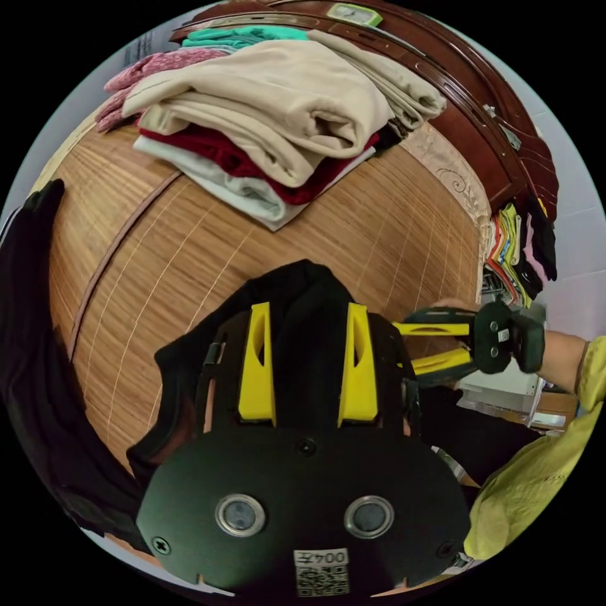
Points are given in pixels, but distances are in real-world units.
**Question:** Estimate the distance that separates the spot at (149, 296) and the spot at (425, 430).
**Answer:** I'd say 59.3 cm.

**Question:** Estimate the distance that separates the spot at (301, 400) and the spot at (231, 288).
**Answer:** I'd say 17.0 cm.

**Question:** Estimate the distance that separates the spot at (376, 170) and the spot at (294, 380).
**Answer:** I'd say 45.4 cm.

**Question:** I wonder if the spot at (376, 170) is further away from the camera than the spot at (301, 400). Reply YES or NO.
**Answer:** YES.

**Question:** From where this photo was taken, how far away is the spot at (425, 430)?
**Answer:** Close to 30.6 cm.

